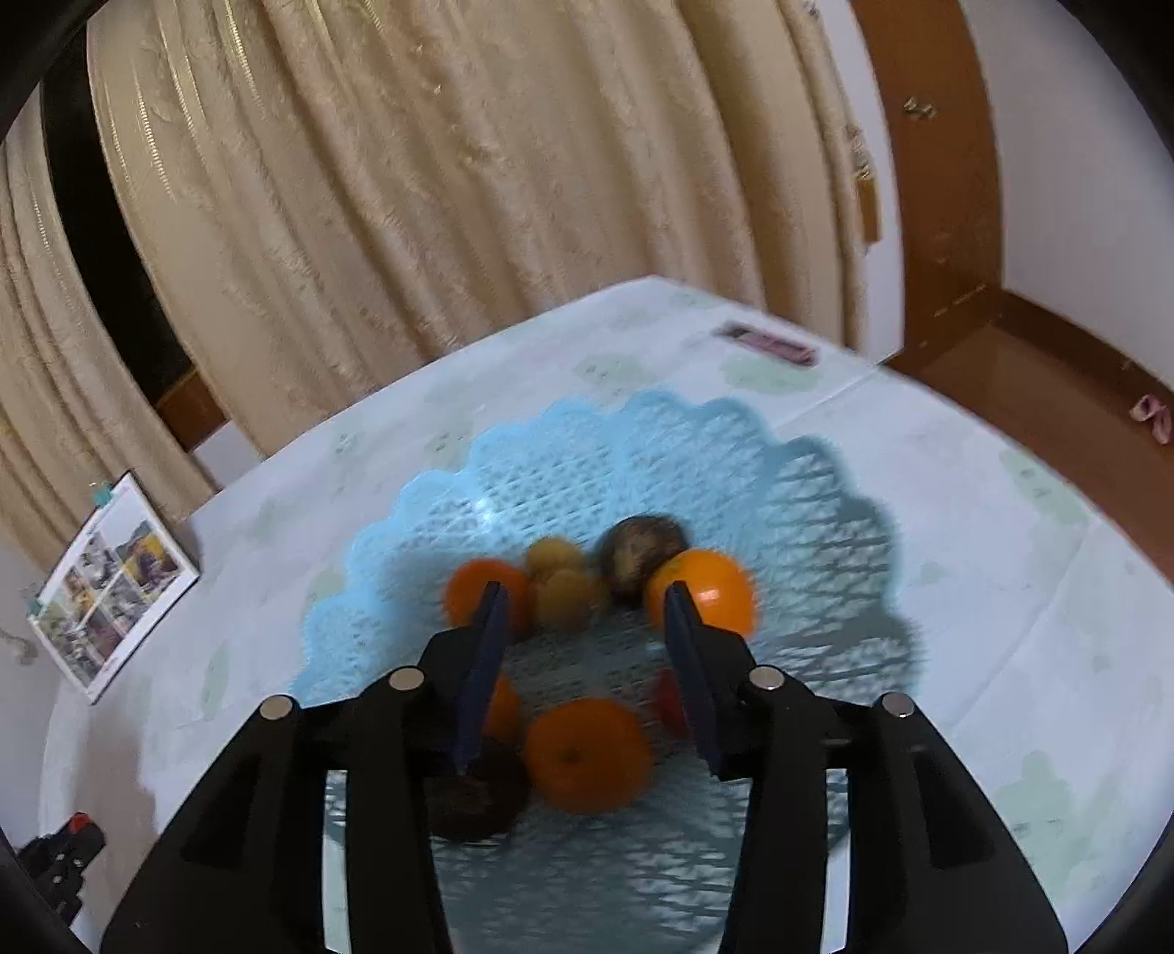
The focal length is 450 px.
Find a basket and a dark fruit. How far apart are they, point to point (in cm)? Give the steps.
Basket: at (771, 478), depth ≈ 16.3 cm
Dark fruit: at (639, 555), depth ≈ 16.8 cm
Difference across the image ≈ 5.9 cm
Depth difference = 16.8 - 16.3 = 0.5 cm
Distance = sqrt(difference across the image^2 + depth difference^2) = sqrt(5.9^2 + 0.5^2) = 5.9 cm
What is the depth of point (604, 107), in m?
0.503
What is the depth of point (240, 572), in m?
0.314
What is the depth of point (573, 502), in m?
0.216
